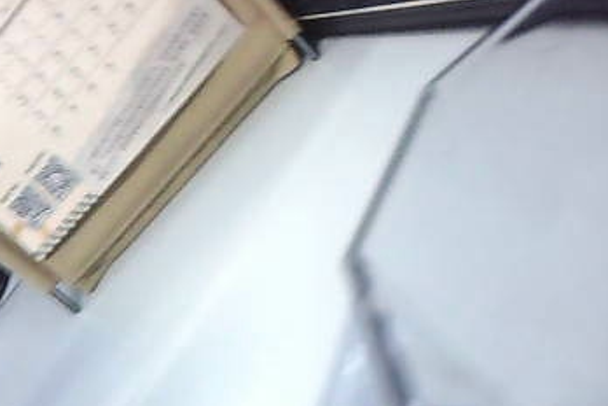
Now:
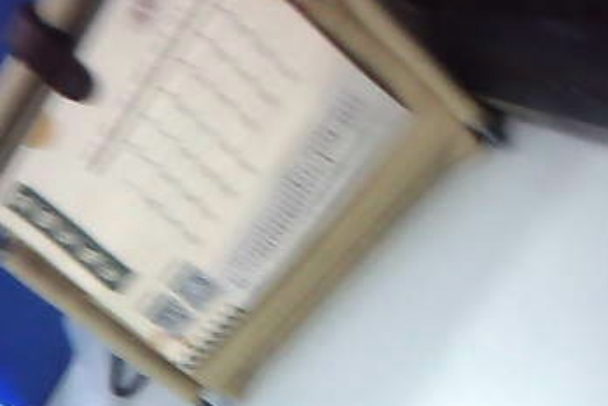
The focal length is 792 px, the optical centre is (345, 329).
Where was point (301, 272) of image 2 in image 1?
[153, 167]
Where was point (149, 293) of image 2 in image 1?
[13, 184]
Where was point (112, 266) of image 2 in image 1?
out of view
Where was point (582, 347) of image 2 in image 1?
[370, 155]
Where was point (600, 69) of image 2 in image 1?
out of view
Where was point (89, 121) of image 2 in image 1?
out of view
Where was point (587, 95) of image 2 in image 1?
out of view
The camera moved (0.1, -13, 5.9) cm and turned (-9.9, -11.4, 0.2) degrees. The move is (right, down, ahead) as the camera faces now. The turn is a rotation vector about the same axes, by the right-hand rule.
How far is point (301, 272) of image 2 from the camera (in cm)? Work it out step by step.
Match in image 1: (153, 167)
Lens distortion: small
With the camera's turn undone = (153, 167) rotated by (9.9, 11.4, -0.2) degrees = (308, 25)
Disparity in y = 25 - 272 = -247 px
Pixels from centre = 25 - 329 = -304 px
Depth = (focal length * move down - pixels from centre * move ahead) / disparity = (792 * (-13) - (-304) * 5.9) / (-247) = (-10296 - (-1793.6)) / (-247) = -8502.4 / (-247) = 34.4 cm
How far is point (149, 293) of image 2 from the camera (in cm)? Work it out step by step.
Match in image 1: (13, 184)
Lens distortion: small
With the camera's turn undone = (13, 184) rotated by (9.9, 11.4, -0.2) degrees = (175, 51)
Disparity in y = 51 - 293 = -242 px
Pixels from centre = 51 - 329 = -278 px
Depth = (focal length * move down - pixels from centre * move ahead) / disparity = (792 * (-13) - (-278) * 5.9) / (-242) = (-10296 - (-1640.2)) / (-242) = -8655.8 / (-242) = 35.8 cm
